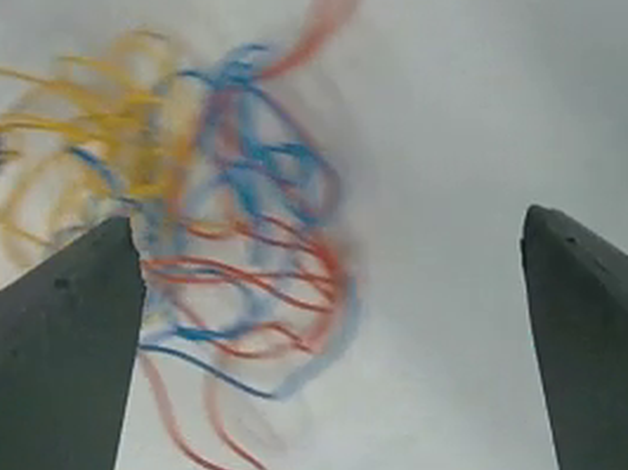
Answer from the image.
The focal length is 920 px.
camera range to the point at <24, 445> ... 4 inches.
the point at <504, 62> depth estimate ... 11 inches.
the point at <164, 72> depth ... 13 inches.
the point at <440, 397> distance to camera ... 12 inches.
